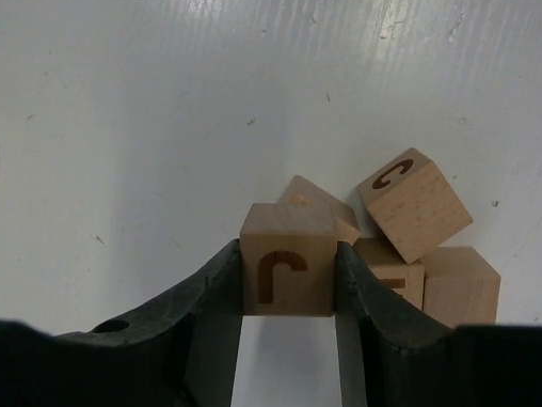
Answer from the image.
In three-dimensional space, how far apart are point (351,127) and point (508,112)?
65 millimeters
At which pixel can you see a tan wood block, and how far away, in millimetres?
(287,283), 132 millimeters
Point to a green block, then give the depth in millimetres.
no green block visible
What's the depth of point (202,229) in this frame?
191 millimeters
